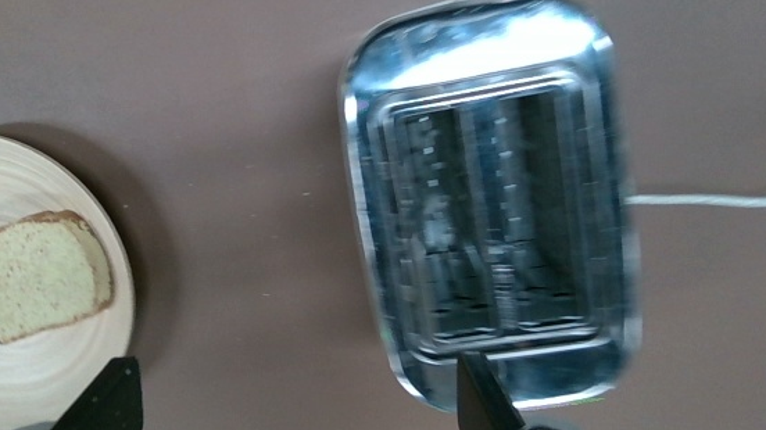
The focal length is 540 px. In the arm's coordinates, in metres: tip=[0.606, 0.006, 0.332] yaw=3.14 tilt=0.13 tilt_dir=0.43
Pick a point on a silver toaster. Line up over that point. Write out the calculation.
Silver toaster: at (490, 208)
Where the gripper would land: (362, 171)
Error right in the picture ~ 0.084 m
Error up in the picture ~ 0.009 m (measured parallel to the ground, though from here the point appears below the landing spot)
Picture right, in the arm's axes = (cos(yaw), sin(yaw)) = (cos(3.14), sin(3.14)) = (-1.000, 0.002)
Picture up, in the arm's axes = (-sin(yaw), cos(yaw)) = (-0.002, -1.000)
Move = error right * picture right + error up * picture up = 0.084 * (-1.000, 0.002) + 0.009 * (-0.002, -1.000) = (-0.084, -0.009) m
Target = tip + move = (0.606, 0.006) + (-0.084, -0.009) = (0.522, -0.003) m
Length of the move = sqrt((-0.084)**2 + (-0.009)**2) = 0.084 m
Lined up before moving (within 0.02 m)? 0.084 >= 0.02, so no
